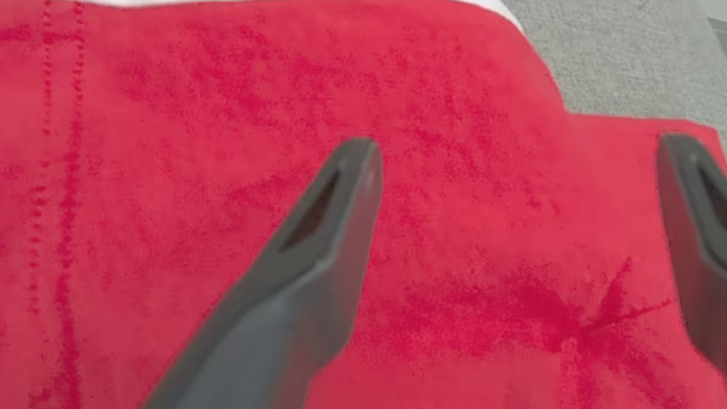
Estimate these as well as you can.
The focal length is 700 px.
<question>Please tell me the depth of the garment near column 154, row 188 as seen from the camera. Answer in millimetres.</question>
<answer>135 mm.</answer>
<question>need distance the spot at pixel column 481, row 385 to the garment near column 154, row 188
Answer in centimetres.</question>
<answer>7.3 cm.</answer>
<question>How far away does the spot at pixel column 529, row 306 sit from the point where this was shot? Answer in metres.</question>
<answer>0.149 m.</answer>
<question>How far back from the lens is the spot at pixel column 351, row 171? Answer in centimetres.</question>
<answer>10.0 cm.</answer>
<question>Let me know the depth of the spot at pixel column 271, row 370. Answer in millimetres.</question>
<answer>77 mm.</answer>
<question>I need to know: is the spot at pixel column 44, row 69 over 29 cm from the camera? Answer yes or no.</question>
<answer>No.</answer>
